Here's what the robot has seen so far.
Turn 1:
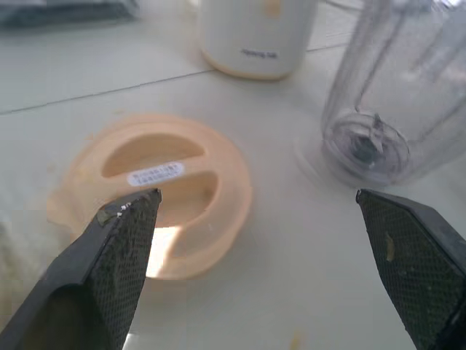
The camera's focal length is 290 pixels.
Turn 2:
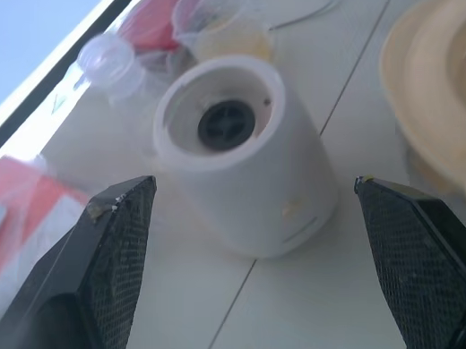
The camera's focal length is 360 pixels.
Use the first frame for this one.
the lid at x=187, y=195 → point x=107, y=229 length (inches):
5.4
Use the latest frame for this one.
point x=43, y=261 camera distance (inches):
2.4
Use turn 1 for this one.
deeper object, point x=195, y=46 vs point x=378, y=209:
point x=195, y=46
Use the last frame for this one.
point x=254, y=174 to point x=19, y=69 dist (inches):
25.0
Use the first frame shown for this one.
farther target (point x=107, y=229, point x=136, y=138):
point x=136, y=138
